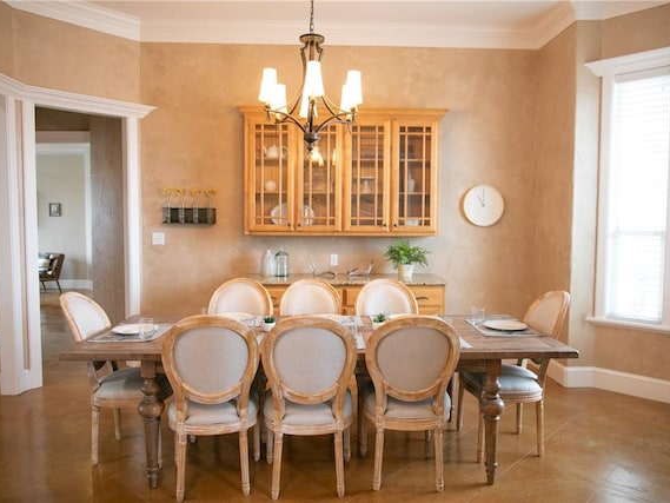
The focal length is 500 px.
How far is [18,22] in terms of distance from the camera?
392 cm

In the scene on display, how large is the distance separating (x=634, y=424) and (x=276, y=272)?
119 inches

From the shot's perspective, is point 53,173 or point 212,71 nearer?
point 212,71

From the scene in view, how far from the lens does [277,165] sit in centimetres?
446

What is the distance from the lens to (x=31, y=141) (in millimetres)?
4009

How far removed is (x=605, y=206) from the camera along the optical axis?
13.5ft

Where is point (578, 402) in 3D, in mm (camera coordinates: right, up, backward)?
(1867, -1155, -3826)

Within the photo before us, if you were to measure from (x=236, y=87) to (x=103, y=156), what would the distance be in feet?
6.48

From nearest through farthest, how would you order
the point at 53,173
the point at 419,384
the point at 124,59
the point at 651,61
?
1. the point at 419,384
2. the point at 651,61
3. the point at 124,59
4. the point at 53,173

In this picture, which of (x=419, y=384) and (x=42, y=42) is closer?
(x=419, y=384)

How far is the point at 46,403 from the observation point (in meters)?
3.73

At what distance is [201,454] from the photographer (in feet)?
9.70

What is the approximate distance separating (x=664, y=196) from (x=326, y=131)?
2.73 meters

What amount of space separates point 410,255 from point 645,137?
206 cm

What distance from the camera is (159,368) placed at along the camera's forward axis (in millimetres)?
2565

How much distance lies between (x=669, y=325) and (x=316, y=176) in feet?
10.0

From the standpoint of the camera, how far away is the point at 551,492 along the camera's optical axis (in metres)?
2.56

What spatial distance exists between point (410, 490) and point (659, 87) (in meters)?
3.48

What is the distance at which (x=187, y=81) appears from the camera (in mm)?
4644

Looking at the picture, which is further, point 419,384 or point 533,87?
point 533,87

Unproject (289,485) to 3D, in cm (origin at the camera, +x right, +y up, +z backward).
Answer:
(-24, -122, -260)

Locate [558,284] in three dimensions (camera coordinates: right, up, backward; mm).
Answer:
(1945, -287, -4340)

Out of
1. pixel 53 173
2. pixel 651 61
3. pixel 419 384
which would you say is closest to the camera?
pixel 419 384
